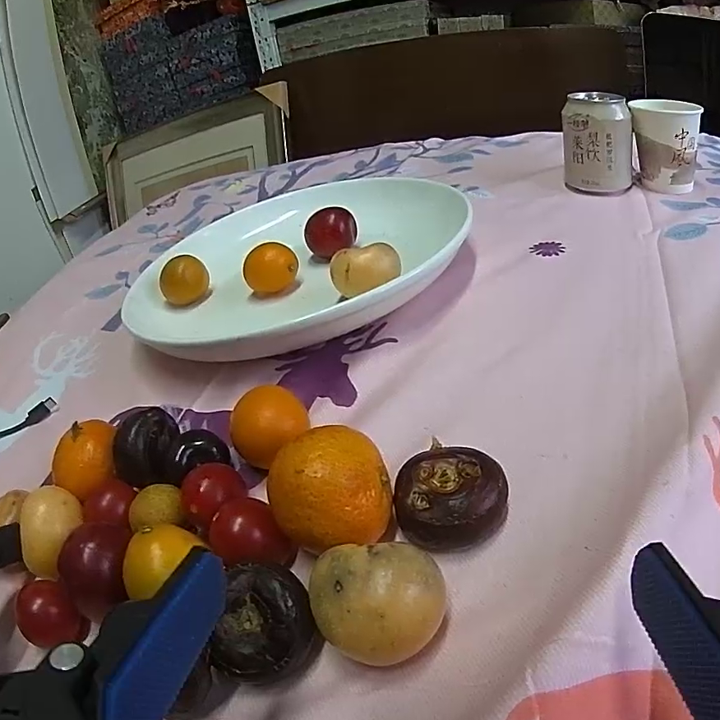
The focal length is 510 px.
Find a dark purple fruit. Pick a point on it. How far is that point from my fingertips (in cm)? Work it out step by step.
Where the fingertips would meet: pixel (434, 548), depth ≈ 12.9 cm
Dark purple fruit: pixel (451, 493), depth ≈ 17.4 cm
Forward = object depth - fingertip depth = 17.4 - 12.9 = 4.5 cm
Right of the fingertips ≈ 0.6 cm
Down from the fingertips ≈ -0.7 cm
Total distance = √(forward² + right² + down²) = √(4.5² + 0.6² + (-0.7)²) = 4.6 cm
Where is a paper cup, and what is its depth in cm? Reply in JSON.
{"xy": [666, 126], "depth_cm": 35.9}
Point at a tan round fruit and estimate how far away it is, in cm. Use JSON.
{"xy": [378, 601], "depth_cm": 13.2}
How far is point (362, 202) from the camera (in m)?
0.412
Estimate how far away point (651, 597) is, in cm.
9.9
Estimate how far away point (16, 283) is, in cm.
102.9
